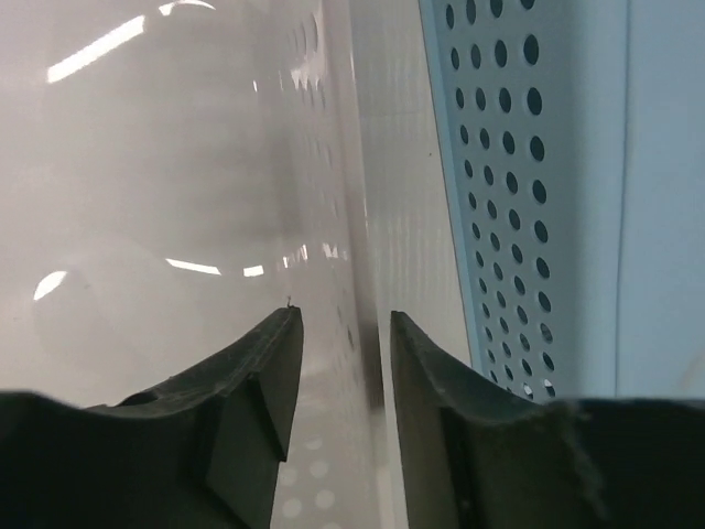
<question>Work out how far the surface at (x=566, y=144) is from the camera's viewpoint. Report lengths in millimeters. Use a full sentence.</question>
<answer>The depth of the surface at (x=566, y=144) is 124mm.</answer>
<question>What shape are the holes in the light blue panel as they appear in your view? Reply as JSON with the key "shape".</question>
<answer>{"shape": "oval"}</answer>
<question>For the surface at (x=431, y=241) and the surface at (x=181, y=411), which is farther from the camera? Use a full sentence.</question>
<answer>Depth comparison of the surface at (x=431, y=241) and the surface at (x=181, y=411): the farther is the surface at (x=431, y=241).</answer>
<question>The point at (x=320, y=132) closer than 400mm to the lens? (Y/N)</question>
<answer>Y</answer>
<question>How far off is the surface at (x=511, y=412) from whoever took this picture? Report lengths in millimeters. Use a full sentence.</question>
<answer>The z-distance from the camera to the surface at (x=511, y=412) is 63mm.</answer>
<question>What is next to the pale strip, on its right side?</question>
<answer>A light blue perforated object</answer>
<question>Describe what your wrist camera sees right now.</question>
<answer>Two dark gripper fingers reach up from the bottom of the view, with a gap between them. On the left is a glossy, pale surface with bright light reflections, and on the right is a light blue object with rows of holes. A pale strip with fine lines runs between the two.</answer>
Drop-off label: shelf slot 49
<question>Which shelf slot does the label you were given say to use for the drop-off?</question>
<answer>Slot 49</answer>
